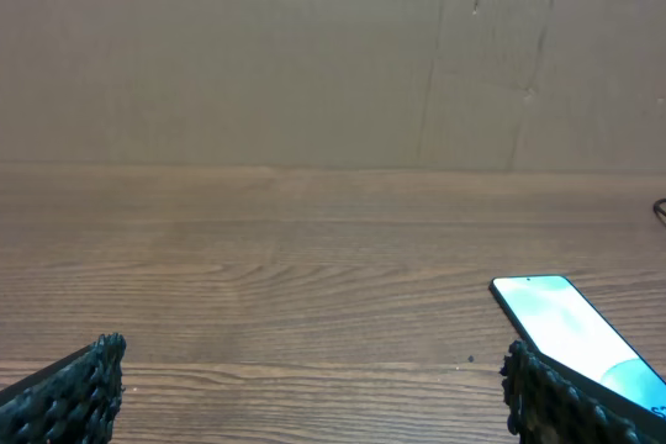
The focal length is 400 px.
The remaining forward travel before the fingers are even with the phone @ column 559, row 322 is 19.1 centimeters.
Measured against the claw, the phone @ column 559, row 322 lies right.
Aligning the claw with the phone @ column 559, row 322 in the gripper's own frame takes 19.9 centimeters to the right and 14.8 centimeters down.
